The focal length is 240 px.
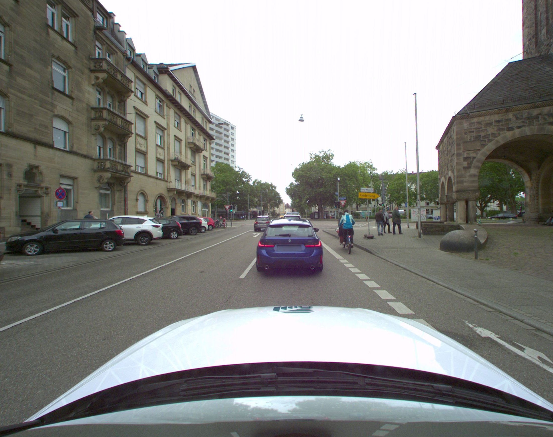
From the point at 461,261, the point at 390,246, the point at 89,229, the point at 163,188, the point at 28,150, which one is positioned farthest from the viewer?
the point at 163,188

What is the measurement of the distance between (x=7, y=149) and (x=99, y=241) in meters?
7.21

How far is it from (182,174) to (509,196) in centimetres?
7257

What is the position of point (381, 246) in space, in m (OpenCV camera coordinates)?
(4.63, 1.20, 10.47)

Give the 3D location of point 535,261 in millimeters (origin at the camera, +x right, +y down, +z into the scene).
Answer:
(7149, 1172, 6335)

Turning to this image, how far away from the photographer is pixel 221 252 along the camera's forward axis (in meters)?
10.7

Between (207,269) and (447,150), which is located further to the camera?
(447,150)

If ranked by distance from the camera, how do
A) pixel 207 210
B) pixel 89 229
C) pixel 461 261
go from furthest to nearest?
pixel 207 210 → pixel 89 229 → pixel 461 261

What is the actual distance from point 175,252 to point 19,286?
516cm

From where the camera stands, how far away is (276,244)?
595cm

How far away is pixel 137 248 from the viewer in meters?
13.3

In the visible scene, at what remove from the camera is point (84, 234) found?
11.3 m

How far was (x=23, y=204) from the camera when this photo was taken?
15.2 m

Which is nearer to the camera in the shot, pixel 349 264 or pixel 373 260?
pixel 349 264

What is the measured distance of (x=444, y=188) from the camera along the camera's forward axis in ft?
59.6

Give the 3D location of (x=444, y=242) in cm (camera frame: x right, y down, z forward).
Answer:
(629, 87, 877)

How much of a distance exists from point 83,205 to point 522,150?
2939cm

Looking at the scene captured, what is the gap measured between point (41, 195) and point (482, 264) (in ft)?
69.9

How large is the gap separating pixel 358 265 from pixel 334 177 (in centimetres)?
6125

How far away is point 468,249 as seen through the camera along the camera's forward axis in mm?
8129

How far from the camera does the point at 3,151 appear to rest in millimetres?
12878

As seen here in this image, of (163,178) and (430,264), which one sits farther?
(163,178)

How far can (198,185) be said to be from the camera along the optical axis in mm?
38991
